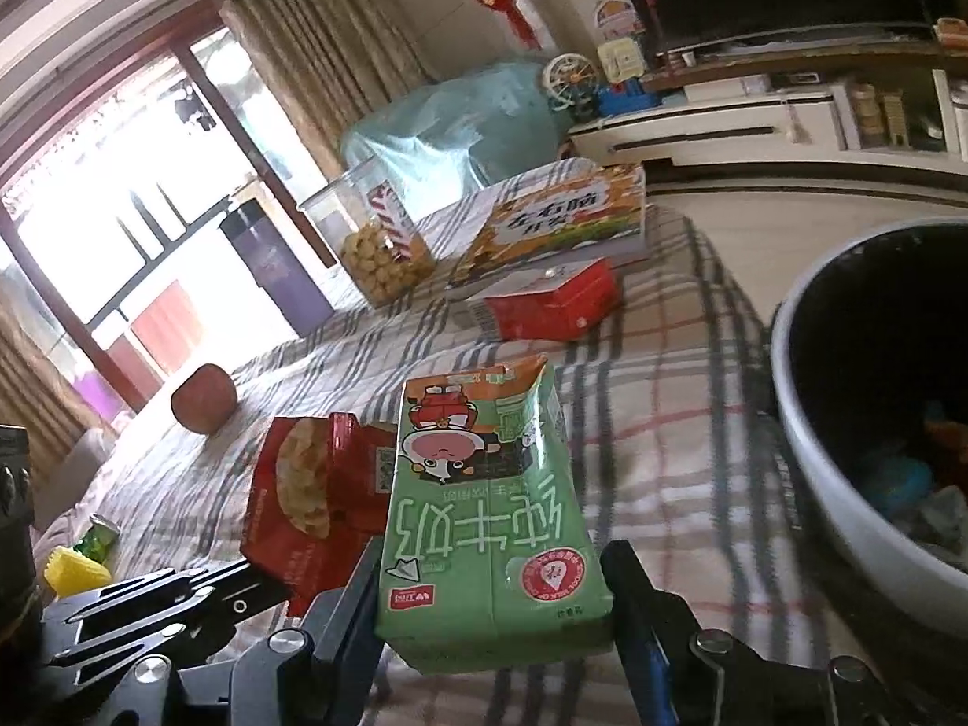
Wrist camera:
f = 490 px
Width-wise, the green milk carton comes in at 4 cm.
From the lens, the red wrapper is about 15 cm away.
Going straight from the green milk carton at pixel (487, 514) to the bin at pixel (825, 482) covers 9 cm.
